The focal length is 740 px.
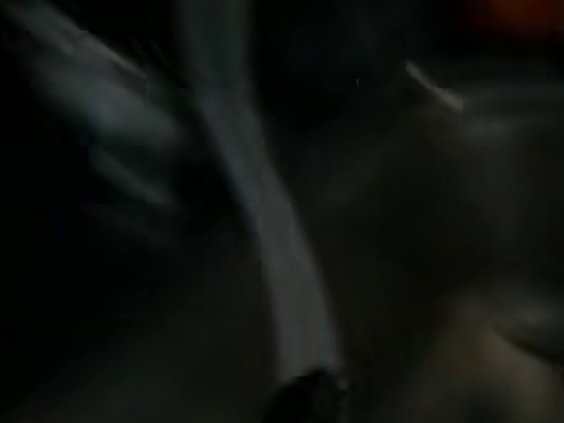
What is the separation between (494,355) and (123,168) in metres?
0.298

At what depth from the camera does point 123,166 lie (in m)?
0.426

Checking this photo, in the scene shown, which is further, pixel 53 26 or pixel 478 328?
pixel 478 328

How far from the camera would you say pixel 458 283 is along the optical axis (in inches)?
20.56

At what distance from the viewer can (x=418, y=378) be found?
19.50 inches

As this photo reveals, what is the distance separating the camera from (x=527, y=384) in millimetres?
513

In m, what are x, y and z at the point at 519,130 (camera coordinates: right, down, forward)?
(0.170, -0.059, 0.519)

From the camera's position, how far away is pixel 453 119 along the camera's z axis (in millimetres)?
526

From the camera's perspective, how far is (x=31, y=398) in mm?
338

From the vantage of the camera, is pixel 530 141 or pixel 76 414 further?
pixel 530 141

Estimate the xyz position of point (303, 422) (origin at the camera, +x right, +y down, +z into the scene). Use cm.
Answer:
(0.3, 2.6, 8.9)

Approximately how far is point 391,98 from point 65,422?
0.325 metres

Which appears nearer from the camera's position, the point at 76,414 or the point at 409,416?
the point at 76,414

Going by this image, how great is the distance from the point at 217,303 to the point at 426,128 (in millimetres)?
216

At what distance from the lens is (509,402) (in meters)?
0.506

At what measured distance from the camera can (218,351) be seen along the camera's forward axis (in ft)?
1.225

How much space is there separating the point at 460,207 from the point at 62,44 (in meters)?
0.273

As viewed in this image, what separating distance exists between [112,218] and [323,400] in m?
0.349

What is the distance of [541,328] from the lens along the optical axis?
0.538m

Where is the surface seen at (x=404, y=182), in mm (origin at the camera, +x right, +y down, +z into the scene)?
(82, -19, 492)

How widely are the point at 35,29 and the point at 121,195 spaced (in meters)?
0.094
